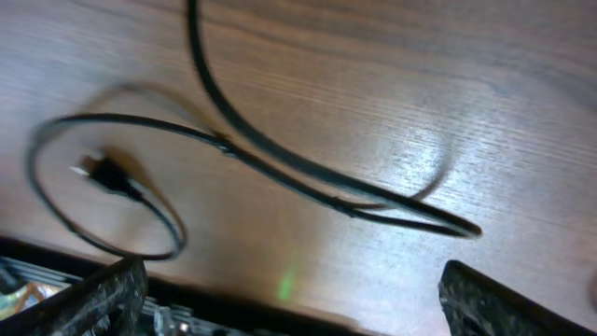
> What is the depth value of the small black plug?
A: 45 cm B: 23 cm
B
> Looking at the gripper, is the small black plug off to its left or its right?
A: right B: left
B
